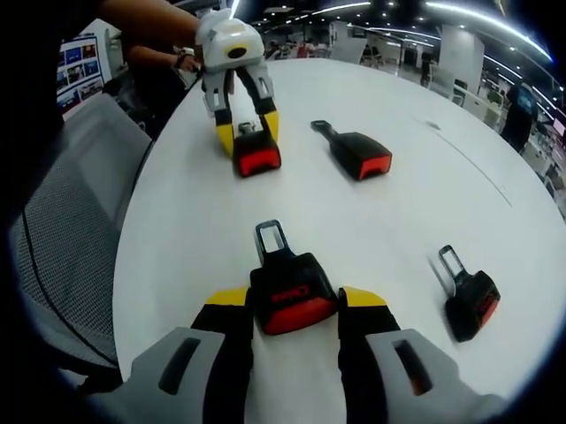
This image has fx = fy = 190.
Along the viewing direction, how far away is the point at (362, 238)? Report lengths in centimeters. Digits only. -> 14.9
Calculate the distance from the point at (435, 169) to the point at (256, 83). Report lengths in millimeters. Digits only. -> 281
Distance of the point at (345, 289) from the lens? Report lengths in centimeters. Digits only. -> 9.9
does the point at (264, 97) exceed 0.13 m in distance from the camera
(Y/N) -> Y.
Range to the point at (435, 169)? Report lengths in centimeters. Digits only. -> 20.5
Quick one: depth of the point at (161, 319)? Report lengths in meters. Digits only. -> 0.109
